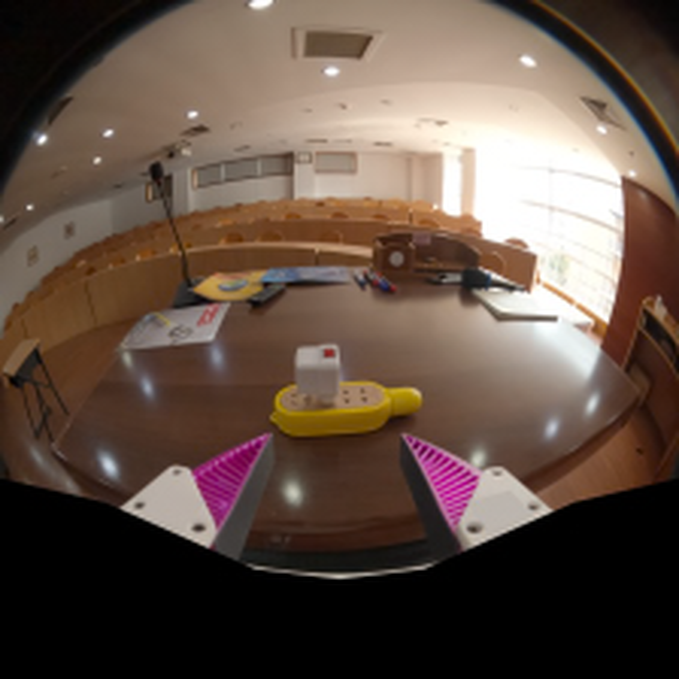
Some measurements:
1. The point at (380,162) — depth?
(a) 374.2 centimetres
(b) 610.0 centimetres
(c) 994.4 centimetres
b
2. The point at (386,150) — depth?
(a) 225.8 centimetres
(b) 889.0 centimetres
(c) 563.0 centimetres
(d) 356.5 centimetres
c
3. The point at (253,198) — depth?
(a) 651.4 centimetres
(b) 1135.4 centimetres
a
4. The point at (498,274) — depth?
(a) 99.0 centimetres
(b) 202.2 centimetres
b
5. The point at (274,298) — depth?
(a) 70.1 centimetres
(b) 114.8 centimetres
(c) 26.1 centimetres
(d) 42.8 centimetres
a
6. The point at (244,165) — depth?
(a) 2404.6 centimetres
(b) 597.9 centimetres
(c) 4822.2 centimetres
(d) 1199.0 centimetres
b
